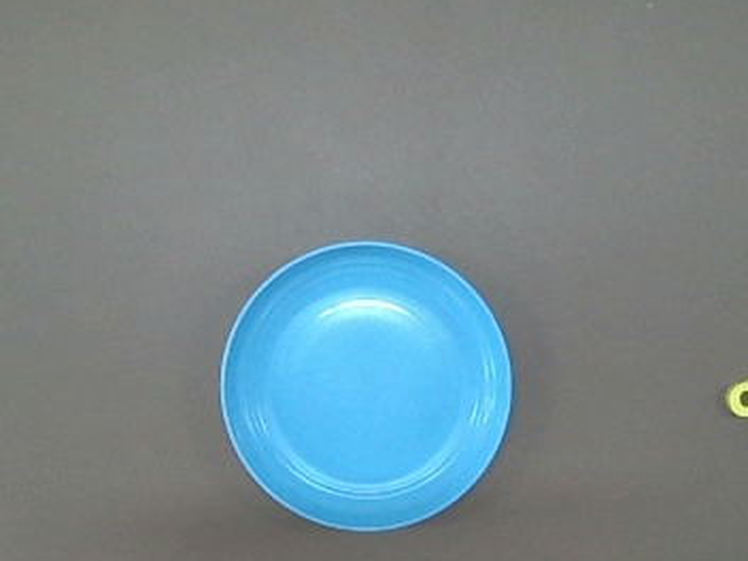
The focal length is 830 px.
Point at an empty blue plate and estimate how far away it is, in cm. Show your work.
Pixel: (366, 383)
Edge pixels: (219, 386), (511, 386)
Apparent size = 511 − 219 = 292 px
Actual size ≈ 19.7 cm
Distance from the camera = focal length × actual size ÷ apparent size = 830 × 19.7 ÷ 292 = 56.0 cm
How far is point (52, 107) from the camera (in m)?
0.572
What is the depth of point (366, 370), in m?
0.577
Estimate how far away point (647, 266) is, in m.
0.570
